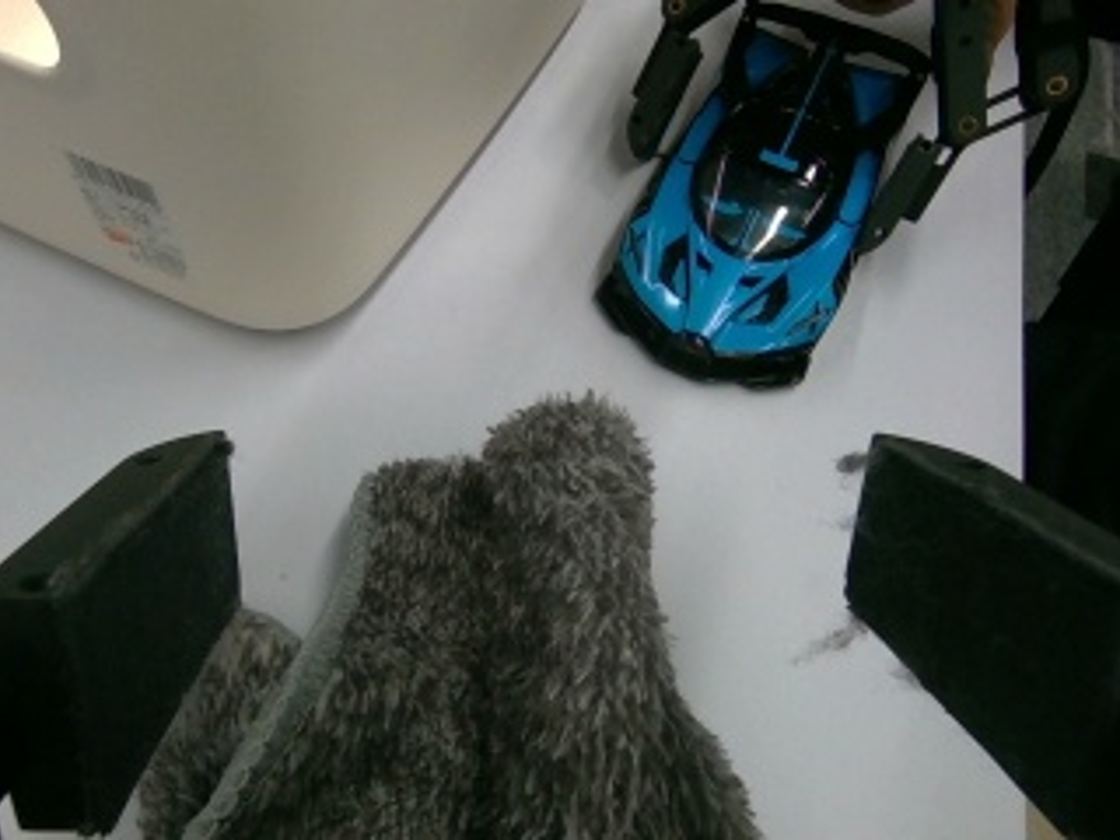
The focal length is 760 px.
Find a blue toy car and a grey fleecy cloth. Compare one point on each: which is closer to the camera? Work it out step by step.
Blue toy car: at (726, 285), depth ≈ 22.3 cm
Grey fleecy cloth: at (474, 712), depth ≈ 14.9 cm
Compare the depths: 14.9 < 22.3
Answer: grey fleecy cloth
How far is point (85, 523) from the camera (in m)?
0.076
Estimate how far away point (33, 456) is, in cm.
20.9
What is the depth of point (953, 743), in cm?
18.1
